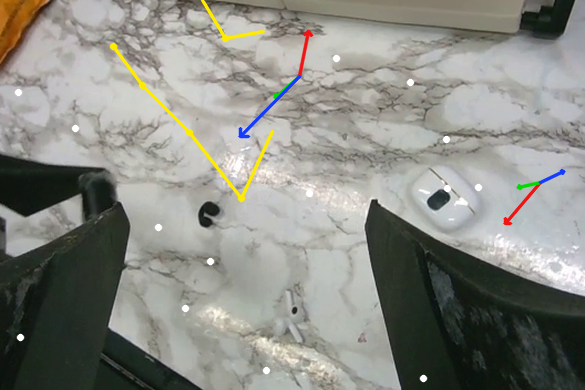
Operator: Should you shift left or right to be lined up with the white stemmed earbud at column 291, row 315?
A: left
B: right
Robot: B
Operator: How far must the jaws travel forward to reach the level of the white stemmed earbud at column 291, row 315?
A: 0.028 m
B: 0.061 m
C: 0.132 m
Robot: B
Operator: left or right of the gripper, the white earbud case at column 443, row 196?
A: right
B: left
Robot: A
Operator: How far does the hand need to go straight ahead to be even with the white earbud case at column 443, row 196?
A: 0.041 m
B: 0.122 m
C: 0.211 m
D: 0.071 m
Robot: B
